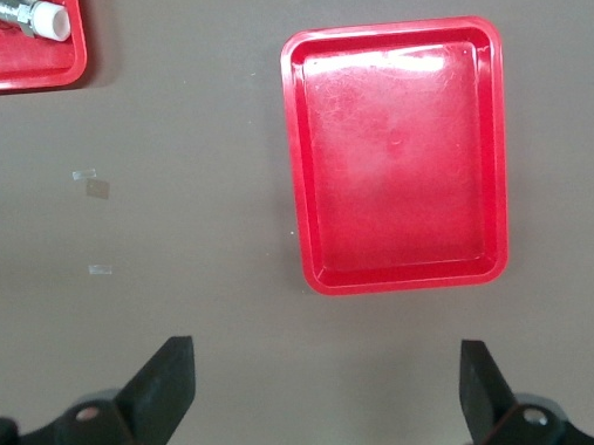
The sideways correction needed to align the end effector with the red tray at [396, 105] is 5.9 centimeters right.
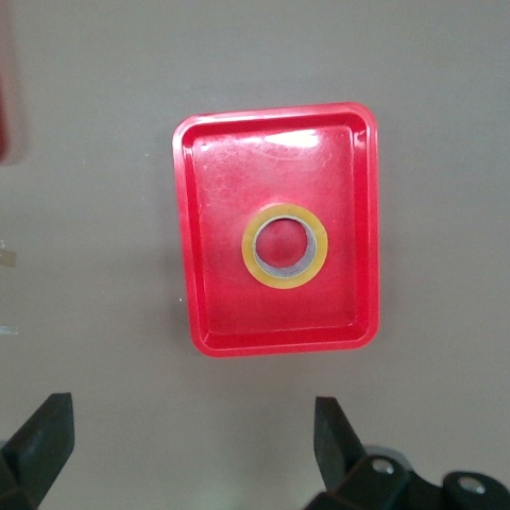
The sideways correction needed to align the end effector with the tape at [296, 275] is 10.9 centimeters right.
